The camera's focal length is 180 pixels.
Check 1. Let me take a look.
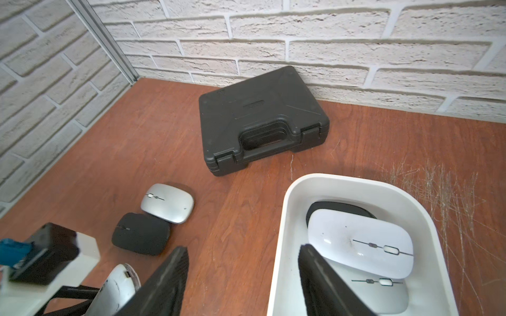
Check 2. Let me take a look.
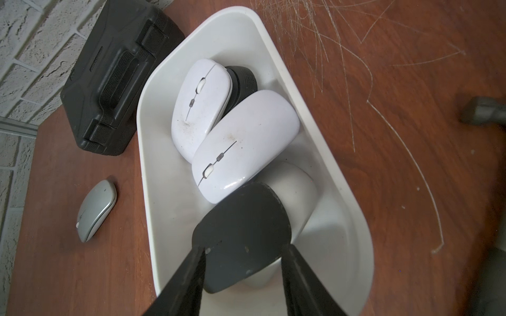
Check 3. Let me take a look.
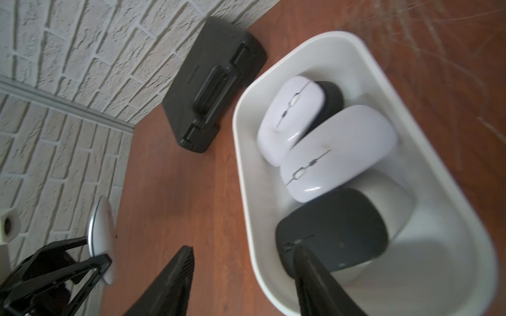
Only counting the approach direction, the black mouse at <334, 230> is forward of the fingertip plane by 46 mm.
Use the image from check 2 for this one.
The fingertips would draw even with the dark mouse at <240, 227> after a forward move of 32 mm.
